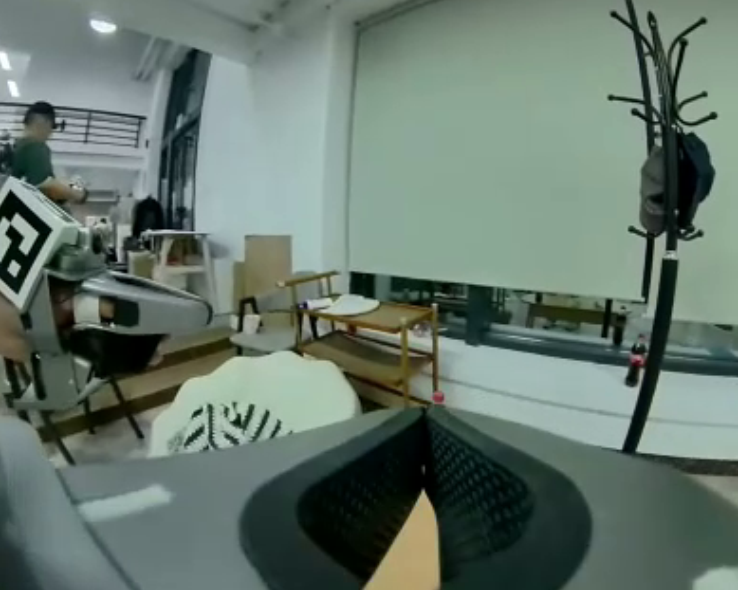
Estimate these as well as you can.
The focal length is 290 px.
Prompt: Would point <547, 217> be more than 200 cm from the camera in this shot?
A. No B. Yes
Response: A. No

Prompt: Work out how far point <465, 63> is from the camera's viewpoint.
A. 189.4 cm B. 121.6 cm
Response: B. 121.6 cm

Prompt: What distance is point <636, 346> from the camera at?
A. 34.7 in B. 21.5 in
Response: A. 34.7 in

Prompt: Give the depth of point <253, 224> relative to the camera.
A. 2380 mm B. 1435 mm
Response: A. 2380 mm

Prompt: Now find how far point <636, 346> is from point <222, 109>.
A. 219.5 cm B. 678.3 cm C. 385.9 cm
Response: C. 385.9 cm

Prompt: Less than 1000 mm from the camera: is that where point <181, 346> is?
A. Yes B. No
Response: B. No

